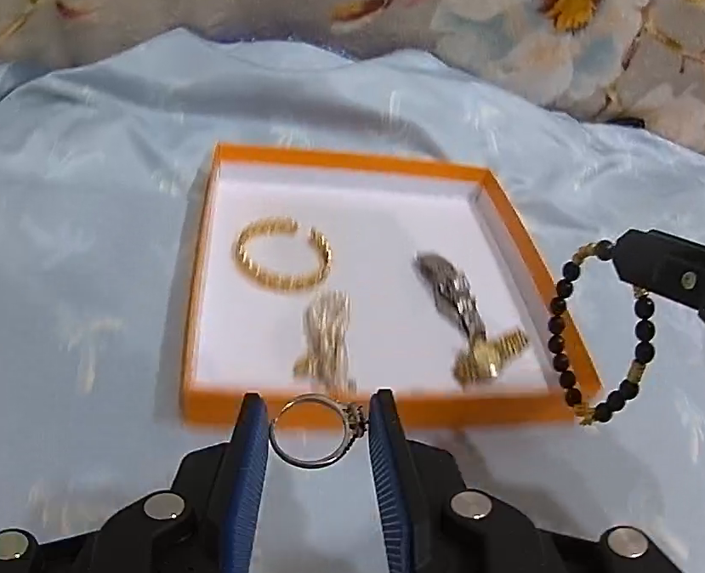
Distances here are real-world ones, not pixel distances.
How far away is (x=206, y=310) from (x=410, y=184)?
0.616 ft

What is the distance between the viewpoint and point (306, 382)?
253 millimetres

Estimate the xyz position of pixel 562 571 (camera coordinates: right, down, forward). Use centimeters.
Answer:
(3.1, 4.2, 6.4)

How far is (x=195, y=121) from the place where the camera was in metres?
0.387

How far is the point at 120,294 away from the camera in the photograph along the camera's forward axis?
0.268 meters

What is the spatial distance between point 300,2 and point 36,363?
35.8 cm

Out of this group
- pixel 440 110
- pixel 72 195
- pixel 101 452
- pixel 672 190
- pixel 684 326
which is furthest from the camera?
pixel 672 190

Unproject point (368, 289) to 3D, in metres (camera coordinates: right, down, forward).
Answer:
(0.010, 0.002, 0.311)

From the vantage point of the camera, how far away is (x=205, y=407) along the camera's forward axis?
0.212m

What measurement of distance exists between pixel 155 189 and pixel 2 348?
162 mm

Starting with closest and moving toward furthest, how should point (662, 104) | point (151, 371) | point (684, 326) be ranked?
point (151, 371), point (684, 326), point (662, 104)

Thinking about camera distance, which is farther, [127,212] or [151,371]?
[127,212]

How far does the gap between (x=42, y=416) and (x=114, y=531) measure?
176 mm

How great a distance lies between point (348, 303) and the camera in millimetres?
296

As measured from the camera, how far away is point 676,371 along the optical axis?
1.013 feet

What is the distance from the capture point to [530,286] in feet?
1.061

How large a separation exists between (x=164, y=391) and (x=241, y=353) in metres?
0.045

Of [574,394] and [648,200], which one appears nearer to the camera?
[574,394]

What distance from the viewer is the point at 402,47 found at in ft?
1.482

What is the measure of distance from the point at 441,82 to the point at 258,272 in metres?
0.238

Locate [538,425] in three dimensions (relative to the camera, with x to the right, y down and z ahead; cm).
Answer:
(9.9, 7.4, 25.9)

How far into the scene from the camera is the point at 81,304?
255mm
